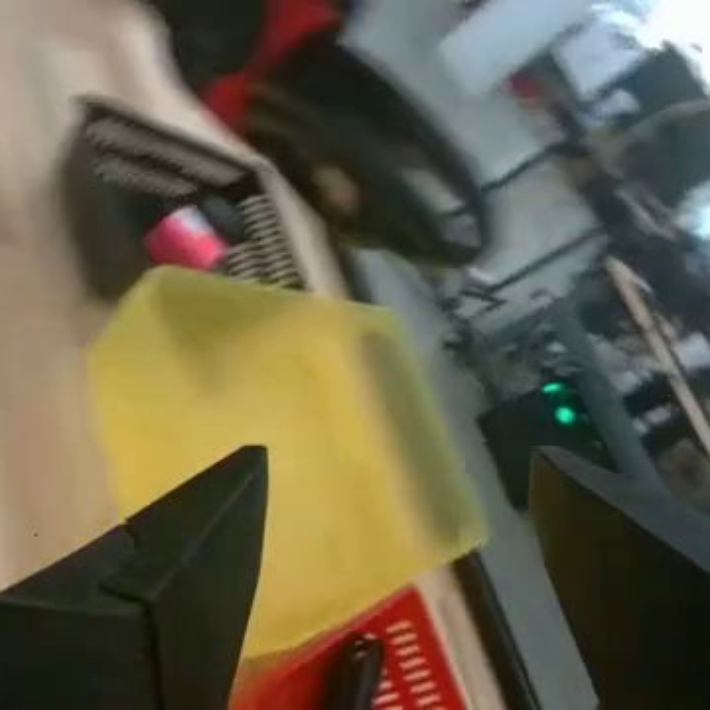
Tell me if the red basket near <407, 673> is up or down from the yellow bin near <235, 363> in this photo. down
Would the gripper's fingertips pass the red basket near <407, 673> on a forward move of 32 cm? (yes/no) yes
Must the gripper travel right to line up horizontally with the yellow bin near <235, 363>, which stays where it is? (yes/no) no
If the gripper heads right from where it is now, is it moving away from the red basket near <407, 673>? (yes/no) no
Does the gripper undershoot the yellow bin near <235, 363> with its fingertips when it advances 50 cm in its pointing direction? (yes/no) no
